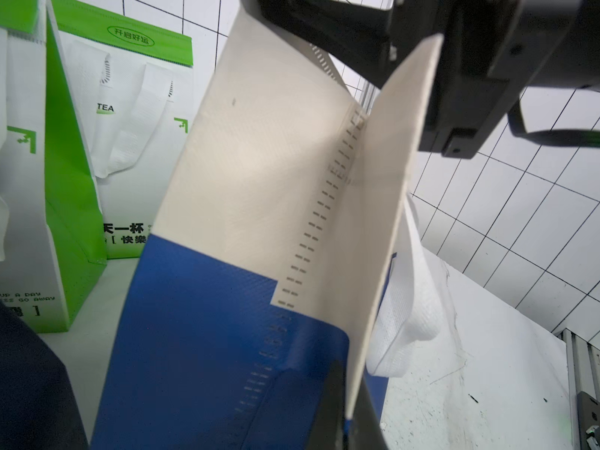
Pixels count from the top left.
hey which is further back, the spot at 269,196 or the spot at 150,66

the spot at 150,66

What distance separates the spot at 161,302 from the camera, in mm?

92 mm

The spot at 440,233 and the spot at 491,421: which of them is farther from the lens?

the spot at 440,233

From where this photo was taken, how far away is the spot at 304,127, in mm?

112 mm

